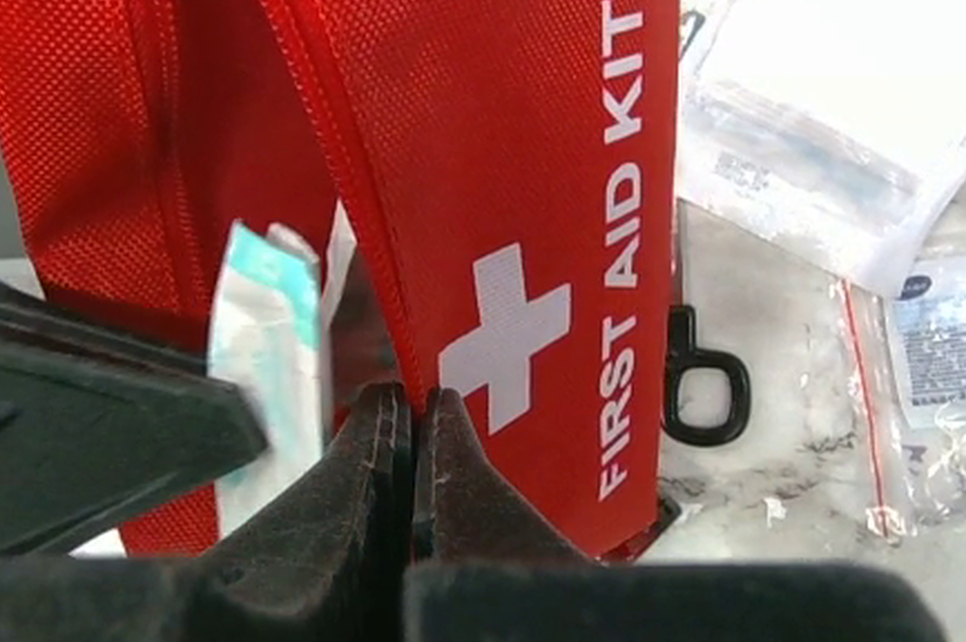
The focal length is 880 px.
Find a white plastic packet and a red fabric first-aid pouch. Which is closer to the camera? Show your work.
White plastic packet: at (889, 21), depth ~ 26.8 cm
Red fabric first-aid pouch: at (409, 21), depth ~ 12.2 cm
Depths: 12.2 < 26.8
Closer: red fabric first-aid pouch
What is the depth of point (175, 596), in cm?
3.4
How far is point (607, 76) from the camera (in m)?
0.159
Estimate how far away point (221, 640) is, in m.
0.039
